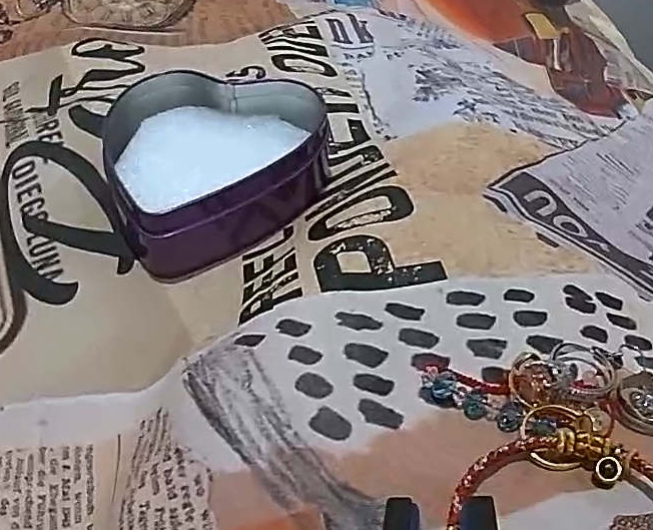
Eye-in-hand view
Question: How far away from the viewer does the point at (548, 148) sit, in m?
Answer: 0.301 m or so.

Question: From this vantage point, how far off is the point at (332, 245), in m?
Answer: Close to 0.216 m.

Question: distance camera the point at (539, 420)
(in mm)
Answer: About 154 mm.

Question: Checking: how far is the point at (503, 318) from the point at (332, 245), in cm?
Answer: Around 6.5 cm, point to point.

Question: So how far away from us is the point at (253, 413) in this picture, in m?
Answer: It's about 0.159 m away.

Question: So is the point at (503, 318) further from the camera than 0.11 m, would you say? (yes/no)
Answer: Yes

